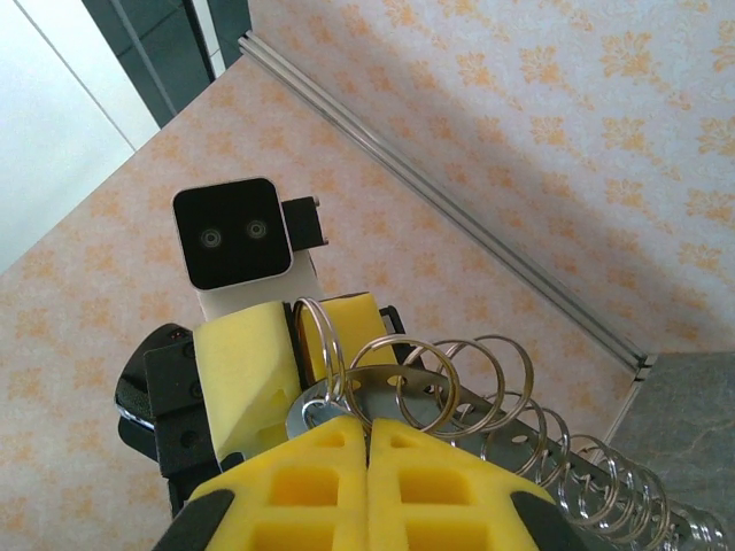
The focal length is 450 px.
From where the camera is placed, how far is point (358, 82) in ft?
2.43

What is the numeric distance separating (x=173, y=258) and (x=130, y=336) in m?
0.14

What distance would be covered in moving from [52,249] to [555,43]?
793 millimetres

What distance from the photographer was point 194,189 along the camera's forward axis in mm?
174

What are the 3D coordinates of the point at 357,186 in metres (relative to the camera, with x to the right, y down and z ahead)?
(-0.027, -0.157, 0.831)

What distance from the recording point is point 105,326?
721mm

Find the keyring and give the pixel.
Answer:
(325,338)

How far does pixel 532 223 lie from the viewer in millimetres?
735

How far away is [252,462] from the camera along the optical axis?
0.07 metres

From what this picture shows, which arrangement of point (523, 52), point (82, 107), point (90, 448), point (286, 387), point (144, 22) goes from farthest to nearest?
point (144, 22)
point (82, 107)
point (90, 448)
point (523, 52)
point (286, 387)

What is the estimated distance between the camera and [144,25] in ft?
7.83

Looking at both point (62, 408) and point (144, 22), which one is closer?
point (62, 408)

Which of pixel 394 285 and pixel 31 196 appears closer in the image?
pixel 394 285

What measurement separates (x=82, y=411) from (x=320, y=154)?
0.58 m

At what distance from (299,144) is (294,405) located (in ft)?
2.59

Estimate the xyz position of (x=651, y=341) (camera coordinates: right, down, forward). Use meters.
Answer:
(0.484, 0.121, 0.771)

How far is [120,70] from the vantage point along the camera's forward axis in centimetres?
209.4

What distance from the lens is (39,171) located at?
2105mm
